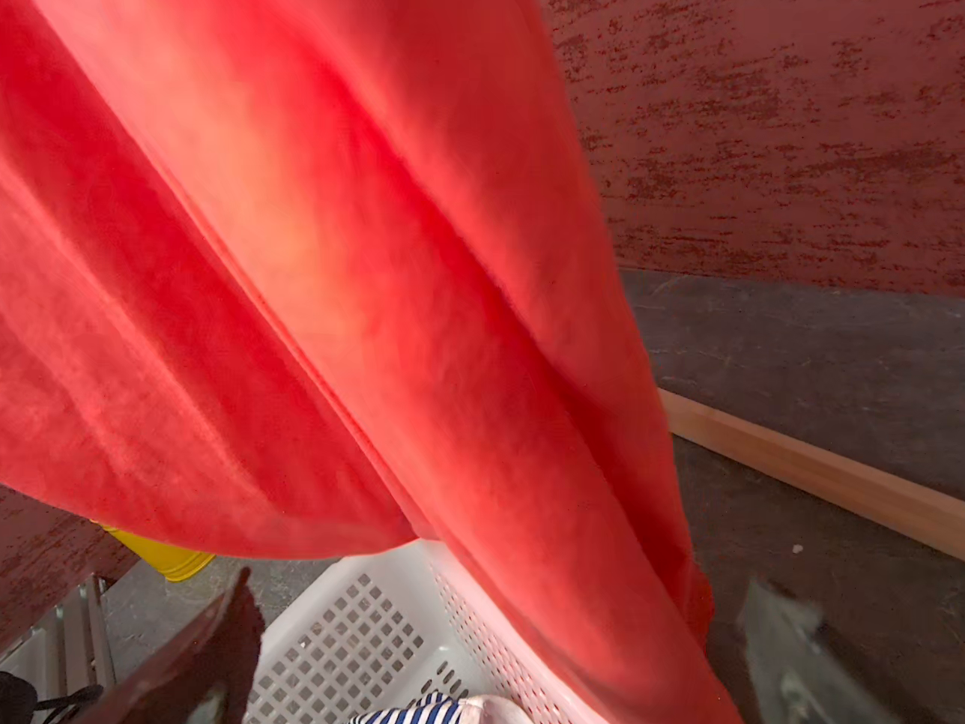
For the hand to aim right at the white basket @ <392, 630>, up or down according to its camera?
down
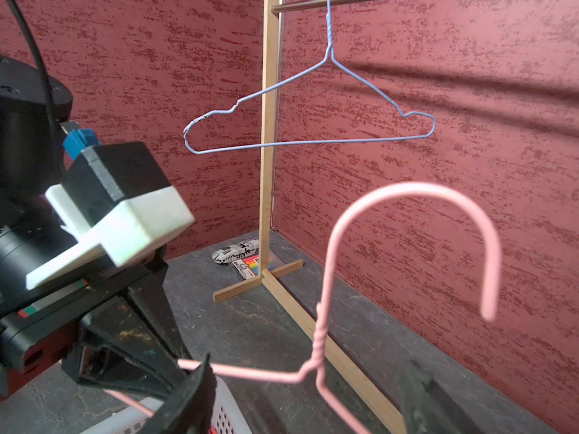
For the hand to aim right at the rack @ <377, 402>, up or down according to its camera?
down
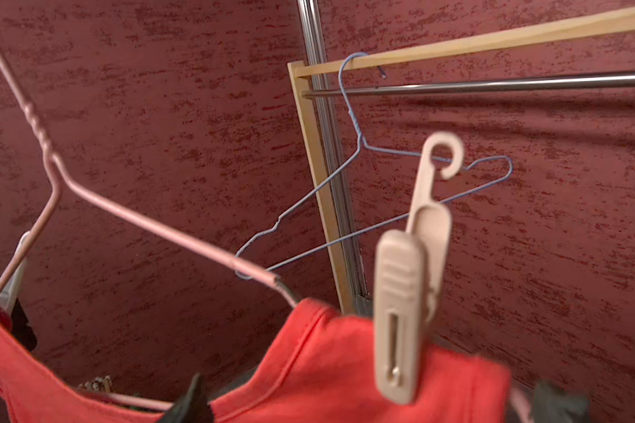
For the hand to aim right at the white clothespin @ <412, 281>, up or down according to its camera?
up
